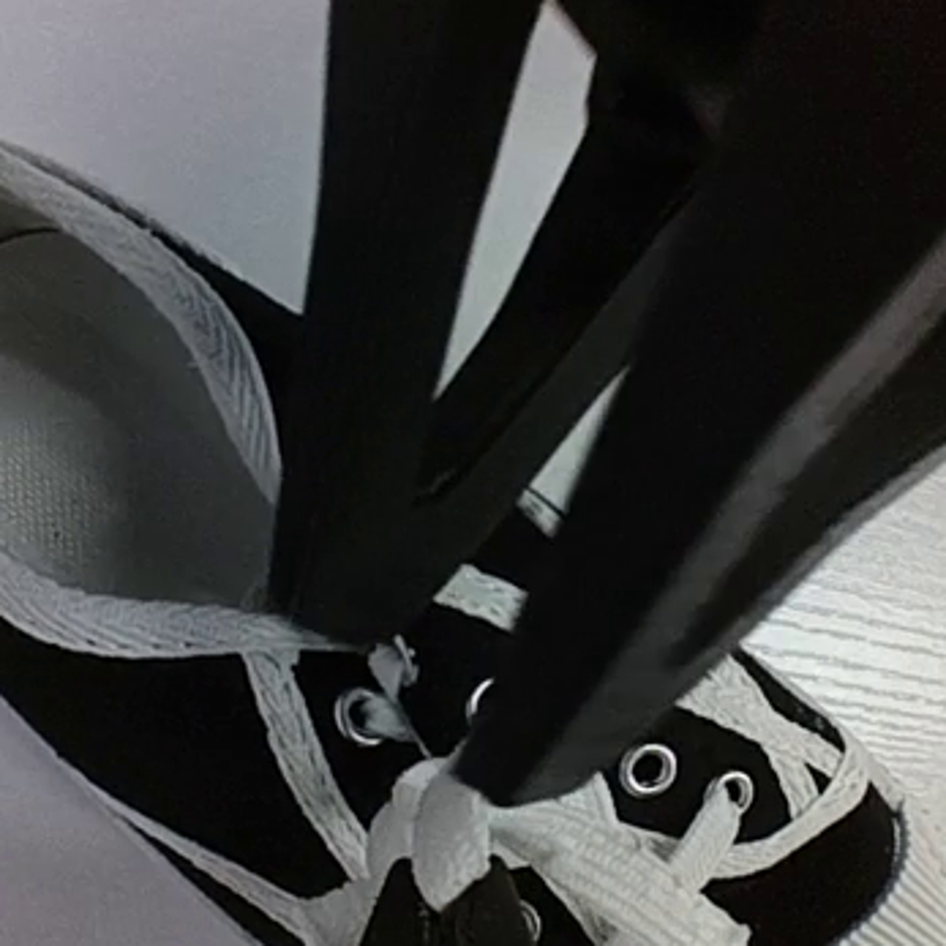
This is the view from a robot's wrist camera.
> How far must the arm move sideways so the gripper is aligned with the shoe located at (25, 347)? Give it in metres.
0.072m left
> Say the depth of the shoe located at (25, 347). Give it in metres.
0.147m
